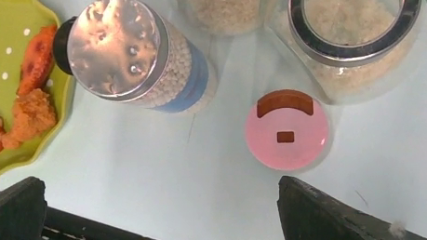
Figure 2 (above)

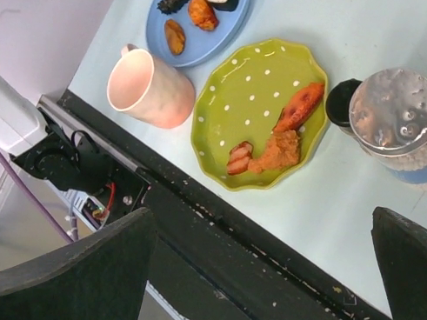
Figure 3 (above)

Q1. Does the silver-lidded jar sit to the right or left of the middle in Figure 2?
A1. left

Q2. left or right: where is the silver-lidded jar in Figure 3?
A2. right

